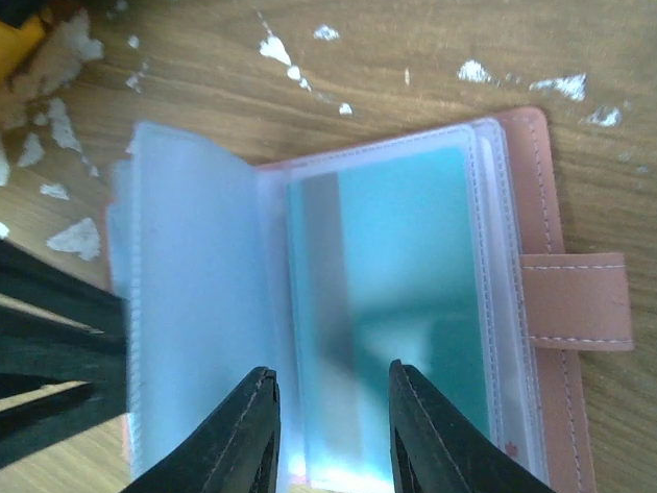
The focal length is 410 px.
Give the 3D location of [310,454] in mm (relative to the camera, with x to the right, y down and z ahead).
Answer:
(-5, 61, 119)

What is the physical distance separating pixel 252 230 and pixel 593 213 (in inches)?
3.65

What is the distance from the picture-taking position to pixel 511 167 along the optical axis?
0.106 metres

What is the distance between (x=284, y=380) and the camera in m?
0.126

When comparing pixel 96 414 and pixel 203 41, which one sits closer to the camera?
pixel 96 414

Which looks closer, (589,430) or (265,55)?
(589,430)

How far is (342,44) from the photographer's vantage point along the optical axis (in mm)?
129

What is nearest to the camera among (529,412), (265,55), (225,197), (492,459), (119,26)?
(492,459)

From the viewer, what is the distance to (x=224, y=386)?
106 mm

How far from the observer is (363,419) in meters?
0.111

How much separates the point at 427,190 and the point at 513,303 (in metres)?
0.034

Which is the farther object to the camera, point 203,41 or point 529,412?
point 203,41

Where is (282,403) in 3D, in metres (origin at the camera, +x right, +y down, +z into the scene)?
(-0.014, 0.049, 0.126)

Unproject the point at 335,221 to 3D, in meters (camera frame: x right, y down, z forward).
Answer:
(0.002, -0.007, 0.115)

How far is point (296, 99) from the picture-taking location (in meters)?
0.135

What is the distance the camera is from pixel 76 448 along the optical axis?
0.177 metres

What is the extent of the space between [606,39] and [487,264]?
6.5 centimetres

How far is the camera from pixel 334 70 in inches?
5.11

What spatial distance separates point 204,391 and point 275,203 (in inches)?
2.27

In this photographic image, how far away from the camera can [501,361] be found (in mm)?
95

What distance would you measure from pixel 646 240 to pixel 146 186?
0.119m

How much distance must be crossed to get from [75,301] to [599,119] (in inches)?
5.90

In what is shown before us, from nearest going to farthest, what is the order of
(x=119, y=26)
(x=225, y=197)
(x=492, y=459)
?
(x=492, y=459)
(x=225, y=197)
(x=119, y=26)
